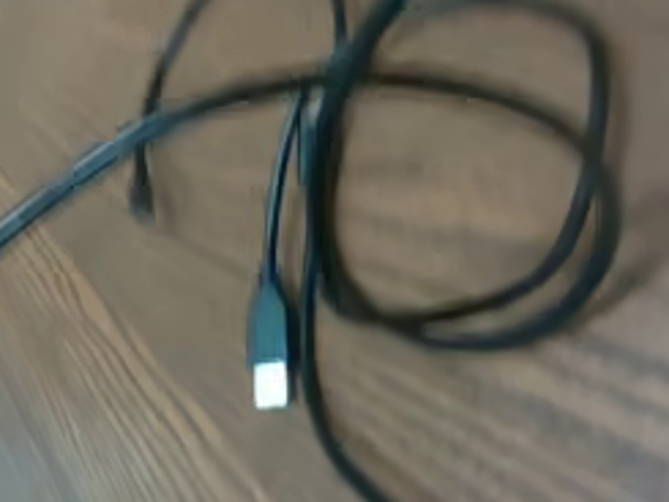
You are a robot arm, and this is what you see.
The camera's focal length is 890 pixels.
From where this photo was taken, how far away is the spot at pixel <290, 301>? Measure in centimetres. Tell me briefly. Its depth is about 32.2 centimeters.
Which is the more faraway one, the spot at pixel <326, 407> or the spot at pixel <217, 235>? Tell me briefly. The spot at pixel <217, 235> is further.
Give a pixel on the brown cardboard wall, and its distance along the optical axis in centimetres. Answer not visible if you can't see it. not visible
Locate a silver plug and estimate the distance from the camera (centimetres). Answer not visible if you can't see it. <271, 383>, 30.6 centimeters
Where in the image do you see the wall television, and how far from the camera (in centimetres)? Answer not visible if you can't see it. not visible
